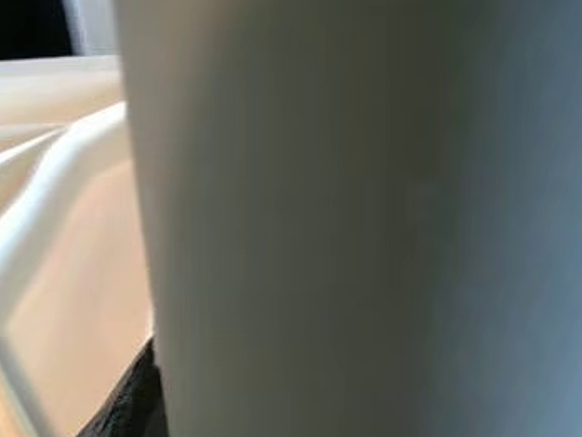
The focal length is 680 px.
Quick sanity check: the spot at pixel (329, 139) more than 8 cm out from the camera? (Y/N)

N

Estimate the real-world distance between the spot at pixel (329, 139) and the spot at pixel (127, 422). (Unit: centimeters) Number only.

4

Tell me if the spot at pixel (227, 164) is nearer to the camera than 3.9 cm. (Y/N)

N

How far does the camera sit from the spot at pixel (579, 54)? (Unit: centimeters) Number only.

4

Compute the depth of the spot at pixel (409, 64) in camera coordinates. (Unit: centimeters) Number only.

4

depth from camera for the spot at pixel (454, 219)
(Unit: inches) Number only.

2

